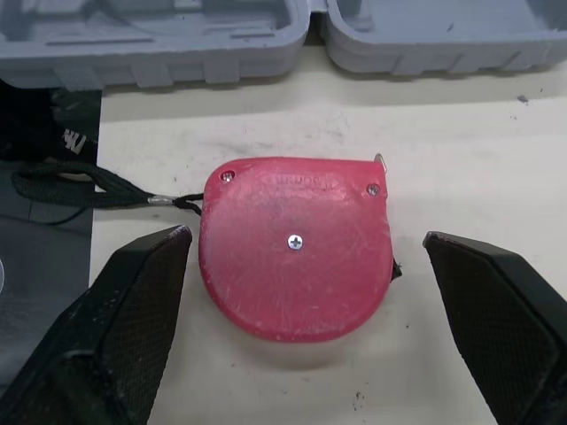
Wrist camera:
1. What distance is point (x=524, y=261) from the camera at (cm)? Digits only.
7.1
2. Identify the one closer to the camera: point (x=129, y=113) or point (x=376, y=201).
point (x=376, y=201)
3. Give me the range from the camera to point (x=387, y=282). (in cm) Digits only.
9.7
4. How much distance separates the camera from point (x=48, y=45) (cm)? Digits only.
11.3
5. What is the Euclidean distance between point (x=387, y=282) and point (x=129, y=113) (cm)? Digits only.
10.8
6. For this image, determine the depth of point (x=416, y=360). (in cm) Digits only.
10.3
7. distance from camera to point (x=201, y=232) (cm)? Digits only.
9.8
